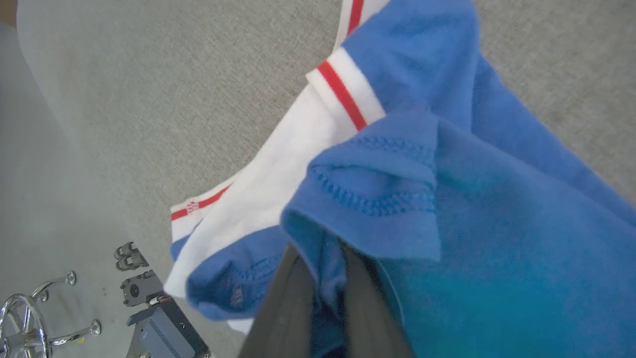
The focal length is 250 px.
[request] Based on this photo, what's the distance between the spot at 238,225 and the spot at 162,51, in m?
[reply] 0.131 meters
[request] Does the gap between the lens and the spot at 246,225 exceed 0.2 meters? Answer yes or no.
[reply] No
[request] does the spot at 162,51 sit further than 0.1 meters away from the lens
Answer yes or no.
[reply] Yes
[request] Using depth, how far is the spot at 246,225 from the spot at 137,238, in m?
[reply] 0.115 meters
